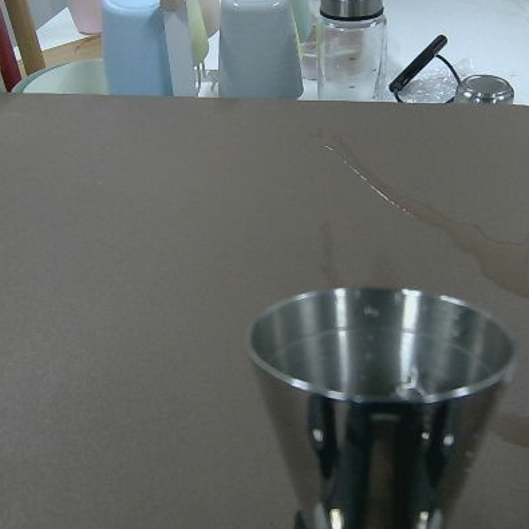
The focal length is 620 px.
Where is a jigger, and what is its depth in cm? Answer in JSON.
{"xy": [385, 441], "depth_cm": 17.0}
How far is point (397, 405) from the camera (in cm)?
16.6
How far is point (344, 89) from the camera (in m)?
0.517
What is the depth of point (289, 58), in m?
0.514
